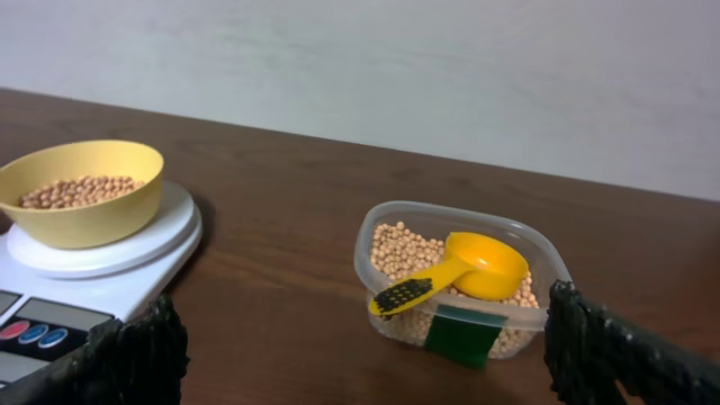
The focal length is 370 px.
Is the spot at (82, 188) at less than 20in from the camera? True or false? true
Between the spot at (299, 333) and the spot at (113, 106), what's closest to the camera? Between the spot at (113, 106) and the spot at (299, 333), the nearer to the camera turns out to be the spot at (299, 333).
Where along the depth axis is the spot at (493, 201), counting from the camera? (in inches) The depth of the spot at (493, 201) is 19.9in.
